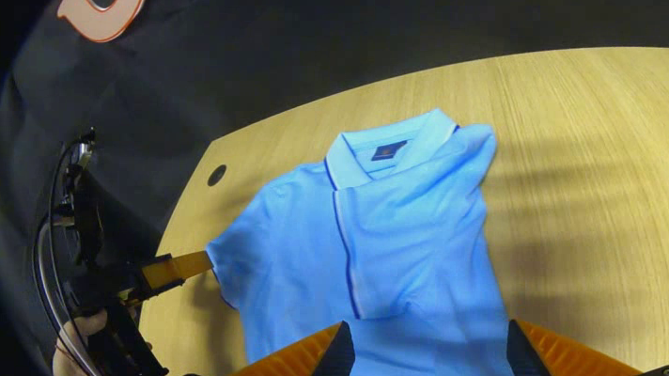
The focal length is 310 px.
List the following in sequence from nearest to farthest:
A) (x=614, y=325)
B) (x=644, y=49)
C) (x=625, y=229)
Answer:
1. (x=614, y=325)
2. (x=625, y=229)
3. (x=644, y=49)

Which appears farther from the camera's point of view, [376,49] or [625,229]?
[376,49]

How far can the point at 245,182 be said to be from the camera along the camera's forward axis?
529mm

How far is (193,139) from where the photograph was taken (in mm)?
743

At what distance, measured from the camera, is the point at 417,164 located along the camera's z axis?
315 mm

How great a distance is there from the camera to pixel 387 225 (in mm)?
291

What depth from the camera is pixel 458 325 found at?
0.623 ft

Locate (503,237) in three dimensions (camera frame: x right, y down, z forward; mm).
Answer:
(142, 48, 223)

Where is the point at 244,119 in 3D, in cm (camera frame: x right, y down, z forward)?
(-21.8, -17.7, 67.1)

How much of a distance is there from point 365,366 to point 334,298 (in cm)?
8.2

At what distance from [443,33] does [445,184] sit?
0.989 ft

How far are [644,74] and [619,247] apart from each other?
334 mm

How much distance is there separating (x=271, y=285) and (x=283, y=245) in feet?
0.190

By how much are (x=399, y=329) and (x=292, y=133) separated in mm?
438

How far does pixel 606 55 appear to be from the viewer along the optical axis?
0.285m

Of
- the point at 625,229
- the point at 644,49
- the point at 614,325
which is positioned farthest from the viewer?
the point at 644,49

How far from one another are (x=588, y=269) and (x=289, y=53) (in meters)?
0.547

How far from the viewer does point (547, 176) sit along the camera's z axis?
23.4 cm

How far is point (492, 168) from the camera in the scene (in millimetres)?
276

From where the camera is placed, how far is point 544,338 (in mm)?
91

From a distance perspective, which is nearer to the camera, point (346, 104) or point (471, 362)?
point (471, 362)

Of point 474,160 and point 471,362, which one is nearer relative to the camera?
point 471,362

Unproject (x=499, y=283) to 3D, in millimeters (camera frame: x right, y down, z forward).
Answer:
(126, 87, 200)
